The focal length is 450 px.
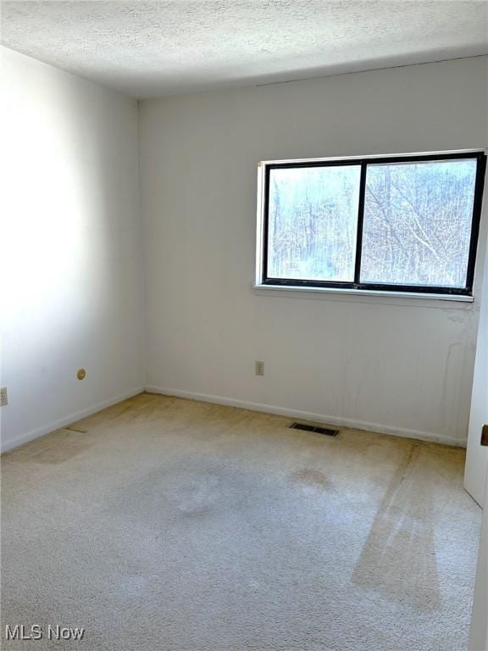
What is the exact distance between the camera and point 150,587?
1.78m

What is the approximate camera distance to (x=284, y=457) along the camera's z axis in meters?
2.93

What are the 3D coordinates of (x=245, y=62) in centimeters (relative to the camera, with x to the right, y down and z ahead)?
(1, -172, 292)

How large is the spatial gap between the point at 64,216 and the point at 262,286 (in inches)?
61.7

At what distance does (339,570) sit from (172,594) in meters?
0.70

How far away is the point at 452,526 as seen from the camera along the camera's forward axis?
2219mm

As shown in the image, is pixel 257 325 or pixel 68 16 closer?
pixel 68 16

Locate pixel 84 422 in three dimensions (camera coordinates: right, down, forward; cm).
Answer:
(-123, 75, 345)

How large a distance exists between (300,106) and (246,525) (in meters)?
2.84

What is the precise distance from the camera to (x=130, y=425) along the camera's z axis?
3.40 meters

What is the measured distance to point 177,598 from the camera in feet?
5.69

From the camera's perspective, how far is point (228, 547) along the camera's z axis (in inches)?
80.0

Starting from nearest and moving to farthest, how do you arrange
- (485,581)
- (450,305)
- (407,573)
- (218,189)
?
(485,581) → (407,573) → (450,305) → (218,189)

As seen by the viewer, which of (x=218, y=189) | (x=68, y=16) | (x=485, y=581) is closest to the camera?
(x=485, y=581)

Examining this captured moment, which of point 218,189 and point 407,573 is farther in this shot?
point 218,189

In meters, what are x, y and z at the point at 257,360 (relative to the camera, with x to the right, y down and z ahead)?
(0.12, 0.29, 3.71)

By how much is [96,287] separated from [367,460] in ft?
7.94

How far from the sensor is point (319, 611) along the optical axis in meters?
1.68

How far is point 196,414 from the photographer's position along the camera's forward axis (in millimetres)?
3650

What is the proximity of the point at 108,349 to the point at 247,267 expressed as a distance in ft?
4.47

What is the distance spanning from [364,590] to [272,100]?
10.4 ft

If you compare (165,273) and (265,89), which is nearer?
(265,89)

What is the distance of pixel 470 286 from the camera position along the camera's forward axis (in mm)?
3000
